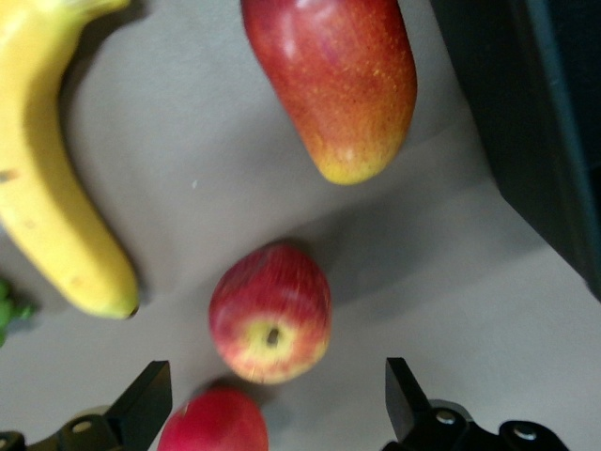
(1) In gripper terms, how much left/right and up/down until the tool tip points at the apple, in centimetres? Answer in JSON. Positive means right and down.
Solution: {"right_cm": -0.6, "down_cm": -1.9}
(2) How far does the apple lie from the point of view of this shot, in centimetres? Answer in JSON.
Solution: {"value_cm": 18.2}
